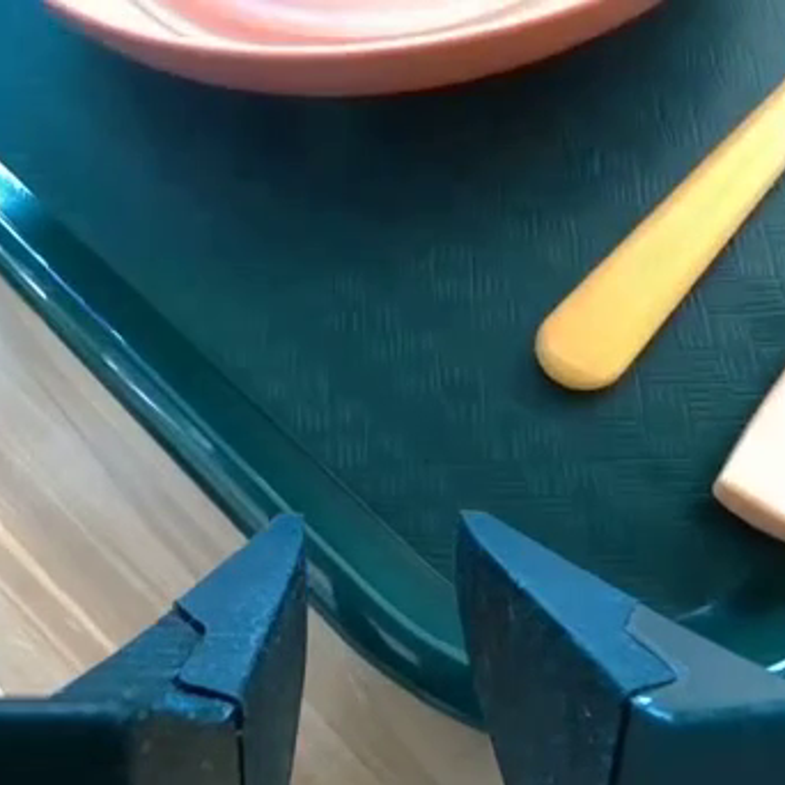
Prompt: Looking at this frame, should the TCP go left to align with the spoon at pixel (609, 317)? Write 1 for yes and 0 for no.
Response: 0

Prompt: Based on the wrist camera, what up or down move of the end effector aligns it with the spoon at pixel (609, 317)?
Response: up by 19 millimeters

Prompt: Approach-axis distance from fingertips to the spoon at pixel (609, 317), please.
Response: approx. 63 millimeters

